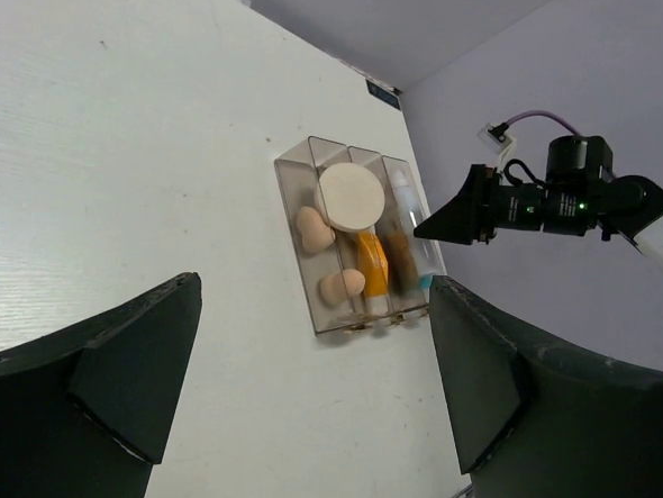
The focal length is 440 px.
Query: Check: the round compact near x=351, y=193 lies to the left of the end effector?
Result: No.
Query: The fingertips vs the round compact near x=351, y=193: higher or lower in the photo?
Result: In the photo, the fingertips appear lower than the round compact near x=351, y=193.
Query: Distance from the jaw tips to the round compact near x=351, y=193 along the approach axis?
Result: 299 mm more.
